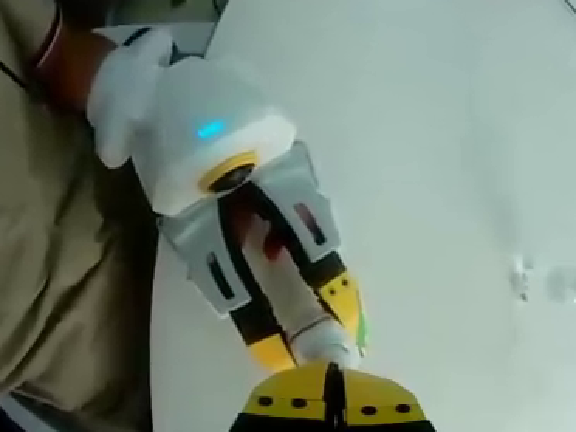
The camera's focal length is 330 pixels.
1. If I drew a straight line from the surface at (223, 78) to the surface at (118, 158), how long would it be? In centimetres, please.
Somewhere around 5.3 centimeters.
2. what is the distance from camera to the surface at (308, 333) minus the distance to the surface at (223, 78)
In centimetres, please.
It's 3.2 centimeters deeper.
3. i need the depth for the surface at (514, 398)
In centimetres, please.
22.4 centimeters or so.
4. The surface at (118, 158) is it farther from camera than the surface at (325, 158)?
no
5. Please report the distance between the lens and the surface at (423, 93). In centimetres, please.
Estimated at 27.1 centimeters.
